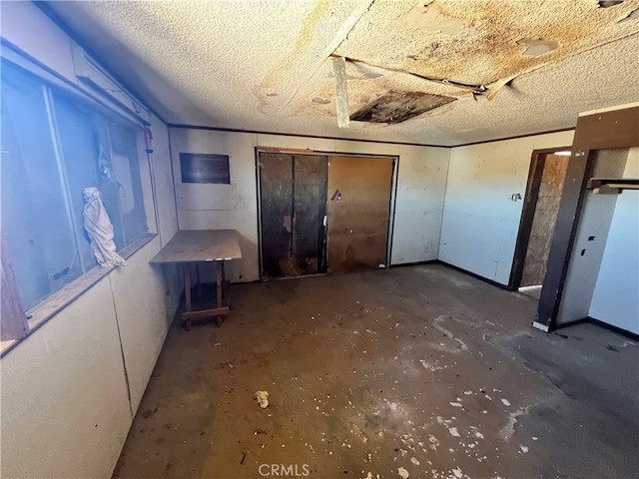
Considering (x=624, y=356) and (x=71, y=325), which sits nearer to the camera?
(x=71, y=325)

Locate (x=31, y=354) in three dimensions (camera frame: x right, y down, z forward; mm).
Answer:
(-1019, 408, 905)

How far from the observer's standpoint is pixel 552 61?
1447 mm

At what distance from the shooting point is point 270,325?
2838 mm

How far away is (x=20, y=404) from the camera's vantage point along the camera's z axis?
0.84 m

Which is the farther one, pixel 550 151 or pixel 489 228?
pixel 489 228

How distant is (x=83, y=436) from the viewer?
1.16m

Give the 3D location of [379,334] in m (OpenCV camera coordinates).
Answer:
(0.64, 1.01, 2.71)

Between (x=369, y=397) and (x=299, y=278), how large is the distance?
2.46 m

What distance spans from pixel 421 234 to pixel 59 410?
502cm

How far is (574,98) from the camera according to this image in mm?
2037

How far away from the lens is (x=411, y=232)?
4.87 meters

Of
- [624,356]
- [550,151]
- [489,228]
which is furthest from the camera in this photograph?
[489,228]

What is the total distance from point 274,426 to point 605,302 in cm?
379

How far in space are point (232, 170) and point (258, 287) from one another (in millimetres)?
1742

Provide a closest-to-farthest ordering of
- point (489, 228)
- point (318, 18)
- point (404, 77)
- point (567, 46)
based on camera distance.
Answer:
point (318, 18), point (567, 46), point (404, 77), point (489, 228)

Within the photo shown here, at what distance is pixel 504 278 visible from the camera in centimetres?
392

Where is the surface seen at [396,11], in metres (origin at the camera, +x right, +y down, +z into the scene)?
(0.31, -0.93, 1.04)

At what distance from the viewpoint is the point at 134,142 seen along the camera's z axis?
225 centimetres

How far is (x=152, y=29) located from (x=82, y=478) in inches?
80.0

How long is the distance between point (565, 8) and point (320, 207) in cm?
332

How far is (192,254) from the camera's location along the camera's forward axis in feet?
8.17
